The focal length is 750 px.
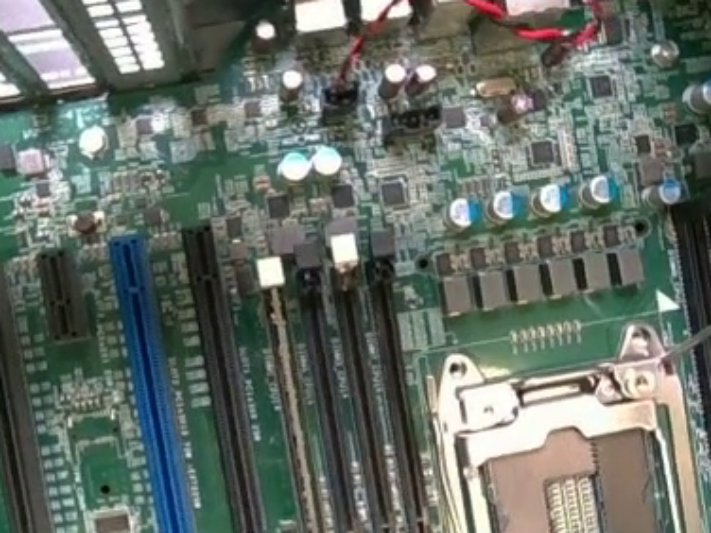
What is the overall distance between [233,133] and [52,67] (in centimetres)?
5.3

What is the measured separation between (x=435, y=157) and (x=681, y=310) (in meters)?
0.087

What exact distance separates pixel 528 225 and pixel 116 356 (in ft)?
0.417

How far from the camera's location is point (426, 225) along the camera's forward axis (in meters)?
0.224

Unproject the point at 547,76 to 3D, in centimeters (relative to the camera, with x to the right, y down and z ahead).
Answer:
(5.6, -5.6, 23.2)

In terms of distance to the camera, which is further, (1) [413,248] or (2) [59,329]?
(1) [413,248]

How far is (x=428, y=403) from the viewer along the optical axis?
21.9 centimetres

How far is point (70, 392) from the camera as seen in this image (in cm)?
20.6

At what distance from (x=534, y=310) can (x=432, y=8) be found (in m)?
0.090

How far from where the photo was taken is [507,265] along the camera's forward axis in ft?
0.740

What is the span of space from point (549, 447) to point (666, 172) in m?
0.090

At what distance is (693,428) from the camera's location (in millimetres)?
230

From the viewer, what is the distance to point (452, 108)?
8.90 inches

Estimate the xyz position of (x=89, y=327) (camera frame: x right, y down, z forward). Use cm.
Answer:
(-7.7, 1.8, 20.8)

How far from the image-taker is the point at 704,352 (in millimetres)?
226

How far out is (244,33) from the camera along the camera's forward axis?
0.220m

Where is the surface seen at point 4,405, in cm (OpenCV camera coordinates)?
(-9.9, 3.9, 19.9)

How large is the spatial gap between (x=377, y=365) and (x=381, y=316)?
0.049ft

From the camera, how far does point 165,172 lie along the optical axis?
21.5cm

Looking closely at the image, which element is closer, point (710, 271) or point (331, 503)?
point (331, 503)
